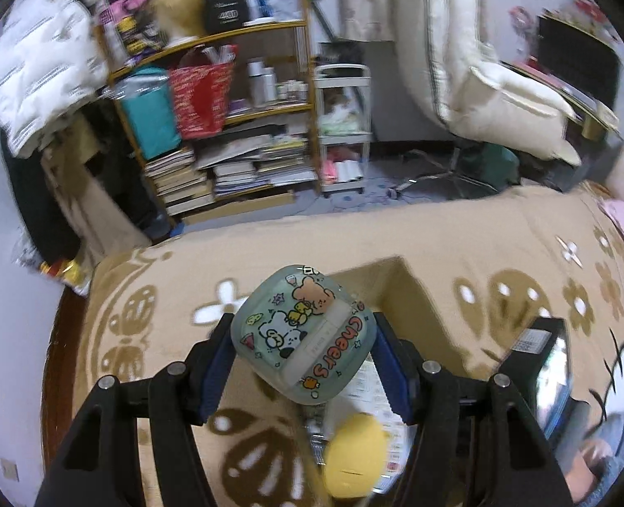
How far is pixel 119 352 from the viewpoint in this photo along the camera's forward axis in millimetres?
297

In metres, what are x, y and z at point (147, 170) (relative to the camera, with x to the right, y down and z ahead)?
(-0.616, -0.314, 0.779)

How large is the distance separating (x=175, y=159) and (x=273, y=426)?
90.3 centimetres

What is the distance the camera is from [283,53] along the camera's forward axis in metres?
0.823

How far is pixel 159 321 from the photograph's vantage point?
32.7 centimetres

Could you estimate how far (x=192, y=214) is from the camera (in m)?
1.028

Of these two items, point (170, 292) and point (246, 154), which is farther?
point (246, 154)

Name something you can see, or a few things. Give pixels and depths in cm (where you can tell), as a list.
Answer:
- pale green cartoon case (304,333): 9.7 cm
- white padded chair (493,84)
- open cardboard box (393,280): 26.7 cm
- white cart (344,127): 90.4 cm
- bookshelf (224,147): 90.4 cm

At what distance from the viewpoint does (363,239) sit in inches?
16.12

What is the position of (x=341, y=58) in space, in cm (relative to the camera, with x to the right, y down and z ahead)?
(10.9, -67.6, 69.4)

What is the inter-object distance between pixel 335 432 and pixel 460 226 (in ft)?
1.346

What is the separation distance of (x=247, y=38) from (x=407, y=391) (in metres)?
1.148

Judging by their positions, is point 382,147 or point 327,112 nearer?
point 327,112

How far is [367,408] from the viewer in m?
0.213

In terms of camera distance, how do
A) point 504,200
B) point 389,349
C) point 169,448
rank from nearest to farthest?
point 169,448, point 389,349, point 504,200

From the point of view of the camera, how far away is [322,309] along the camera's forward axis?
10.4 cm

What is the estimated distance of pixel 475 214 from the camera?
0.444 meters

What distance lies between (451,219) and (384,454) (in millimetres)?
416
